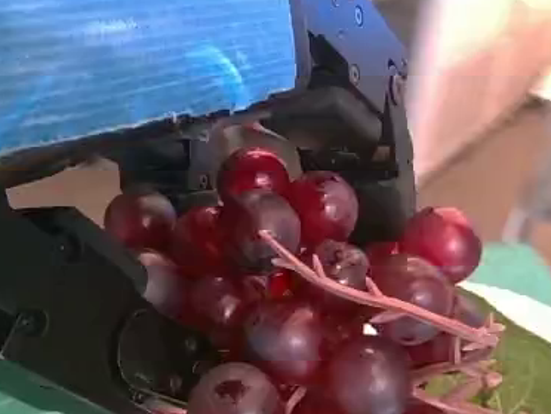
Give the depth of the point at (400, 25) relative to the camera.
I'd say 141.3 cm.
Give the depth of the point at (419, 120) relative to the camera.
I'd say 151.8 cm.
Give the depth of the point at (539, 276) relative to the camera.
I'd say 44.5 cm.
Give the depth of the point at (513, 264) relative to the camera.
I'd say 45.5 cm.
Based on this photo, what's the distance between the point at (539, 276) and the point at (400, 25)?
109.2 cm or so.
